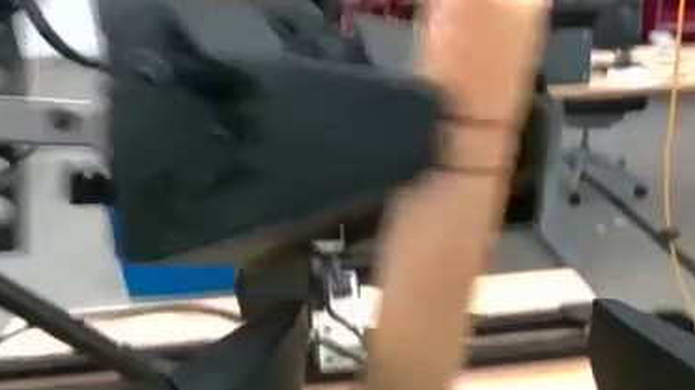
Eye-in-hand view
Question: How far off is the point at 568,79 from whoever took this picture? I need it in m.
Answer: Approximately 2.129 m.

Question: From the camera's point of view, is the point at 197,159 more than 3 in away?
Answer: Yes.

